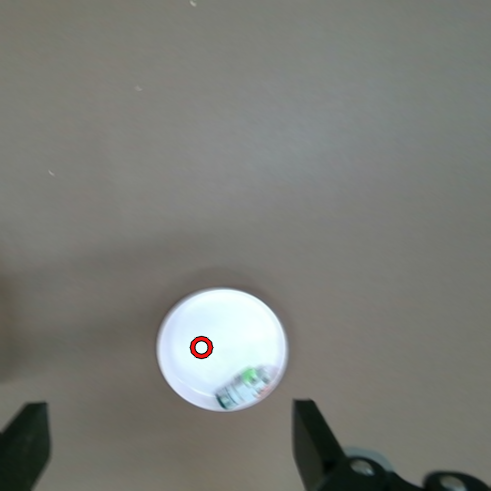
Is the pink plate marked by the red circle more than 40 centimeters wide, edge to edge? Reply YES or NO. NO
